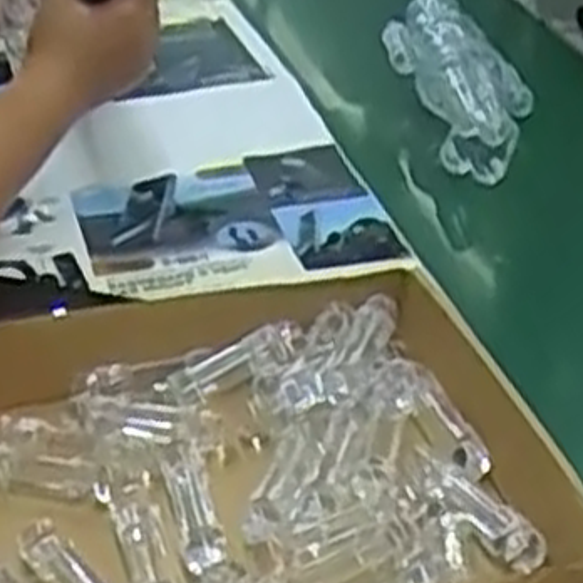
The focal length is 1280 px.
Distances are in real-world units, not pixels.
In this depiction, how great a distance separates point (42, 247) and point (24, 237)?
0.68 inches

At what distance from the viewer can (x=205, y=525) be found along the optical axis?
2.029ft

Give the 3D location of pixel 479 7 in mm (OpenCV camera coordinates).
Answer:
(213, -321, 1457)

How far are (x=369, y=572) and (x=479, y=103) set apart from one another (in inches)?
22.24

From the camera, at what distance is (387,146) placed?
3.888 feet

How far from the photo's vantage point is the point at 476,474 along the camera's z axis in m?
0.666

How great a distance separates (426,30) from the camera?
3.788 feet

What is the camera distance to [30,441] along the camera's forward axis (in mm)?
684

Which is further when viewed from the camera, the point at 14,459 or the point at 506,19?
the point at 506,19

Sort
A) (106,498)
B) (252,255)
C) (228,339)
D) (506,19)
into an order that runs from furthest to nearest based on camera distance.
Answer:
1. (506,19)
2. (252,255)
3. (228,339)
4. (106,498)

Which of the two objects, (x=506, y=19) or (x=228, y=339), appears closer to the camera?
(x=228, y=339)

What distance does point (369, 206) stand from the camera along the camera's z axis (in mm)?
955

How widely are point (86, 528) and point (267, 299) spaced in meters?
0.184

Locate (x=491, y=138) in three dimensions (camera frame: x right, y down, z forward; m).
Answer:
(0.160, -0.122, 1.026)

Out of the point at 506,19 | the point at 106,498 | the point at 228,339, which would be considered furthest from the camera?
the point at 506,19

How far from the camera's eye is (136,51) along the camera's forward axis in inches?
38.75

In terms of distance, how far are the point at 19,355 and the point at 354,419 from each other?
193 mm

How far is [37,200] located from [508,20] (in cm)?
69.6

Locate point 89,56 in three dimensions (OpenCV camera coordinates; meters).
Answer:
(-0.148, -0.172, 0.943)

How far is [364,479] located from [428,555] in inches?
2.59

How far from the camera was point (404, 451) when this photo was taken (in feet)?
2.208

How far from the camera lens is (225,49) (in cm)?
124.7
